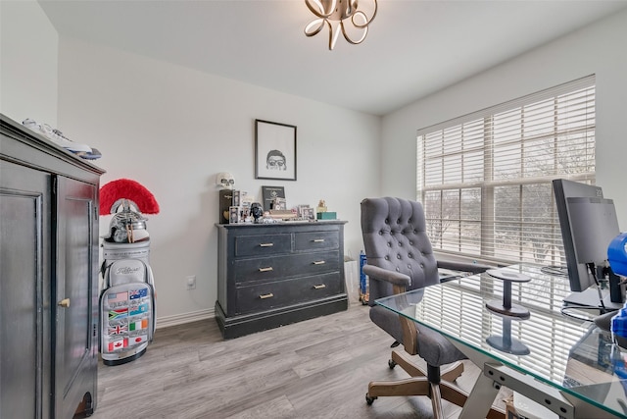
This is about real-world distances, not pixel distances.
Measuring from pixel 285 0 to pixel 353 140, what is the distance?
207 cm

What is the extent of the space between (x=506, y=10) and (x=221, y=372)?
319 centimetres

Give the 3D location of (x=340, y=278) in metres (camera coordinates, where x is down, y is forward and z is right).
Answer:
(0.77, 2.75, 0.30)

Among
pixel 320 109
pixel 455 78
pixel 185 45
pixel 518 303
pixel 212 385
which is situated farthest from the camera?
pixel 320 109

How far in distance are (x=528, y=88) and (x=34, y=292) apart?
3.38m

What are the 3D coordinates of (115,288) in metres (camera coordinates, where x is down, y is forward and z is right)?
(0.57, 1.77, -1.42)

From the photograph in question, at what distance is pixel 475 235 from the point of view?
2631mm

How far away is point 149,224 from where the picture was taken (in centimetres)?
230

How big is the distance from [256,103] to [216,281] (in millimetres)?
2002

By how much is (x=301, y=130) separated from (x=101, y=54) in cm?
196

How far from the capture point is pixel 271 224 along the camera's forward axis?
237 centimetres

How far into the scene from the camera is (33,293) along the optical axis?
0.72 metres

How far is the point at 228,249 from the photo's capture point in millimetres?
2195

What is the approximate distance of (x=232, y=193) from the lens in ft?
8.28

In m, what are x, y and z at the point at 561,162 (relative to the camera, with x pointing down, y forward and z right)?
(-0.39, 2.06, 2.08)

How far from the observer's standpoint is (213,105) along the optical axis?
8.46 feet

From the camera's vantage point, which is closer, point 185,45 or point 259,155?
point 185,45

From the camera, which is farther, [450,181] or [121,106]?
[450,181]

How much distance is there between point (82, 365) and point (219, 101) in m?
2.38

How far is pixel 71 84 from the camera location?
2.04 metres

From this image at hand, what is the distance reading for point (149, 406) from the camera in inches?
55.2

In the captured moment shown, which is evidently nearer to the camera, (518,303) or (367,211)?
(518,303)

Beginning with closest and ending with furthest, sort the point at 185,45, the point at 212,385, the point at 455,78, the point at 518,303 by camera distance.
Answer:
the point at 518,303 → the point at 212,385 → the point at 185,45 → the point at 455,78
